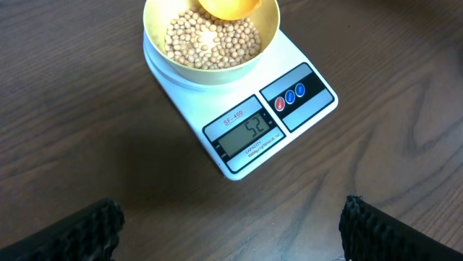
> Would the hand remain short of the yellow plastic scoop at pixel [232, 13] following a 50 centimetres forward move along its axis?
No.
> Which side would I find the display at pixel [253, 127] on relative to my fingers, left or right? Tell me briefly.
right
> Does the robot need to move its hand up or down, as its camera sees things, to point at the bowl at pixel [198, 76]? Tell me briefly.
Looks like up.
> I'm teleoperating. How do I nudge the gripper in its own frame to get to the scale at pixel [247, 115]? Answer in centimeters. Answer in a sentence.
Move the gripper 1.5 centimetres to the right, 2.0 centimetres down and 15.3 centimetres forward.
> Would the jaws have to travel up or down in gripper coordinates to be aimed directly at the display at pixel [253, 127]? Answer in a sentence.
You'd move down.
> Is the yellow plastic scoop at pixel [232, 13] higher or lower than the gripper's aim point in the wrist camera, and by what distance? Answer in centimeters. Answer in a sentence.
Shift 7.4 centimetres up to line up.
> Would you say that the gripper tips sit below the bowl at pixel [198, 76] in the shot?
Yes.
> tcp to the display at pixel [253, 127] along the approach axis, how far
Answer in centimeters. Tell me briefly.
14.5 centimetres from the fingertips.
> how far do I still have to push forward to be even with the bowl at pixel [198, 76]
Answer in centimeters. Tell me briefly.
14.3 centimetres.
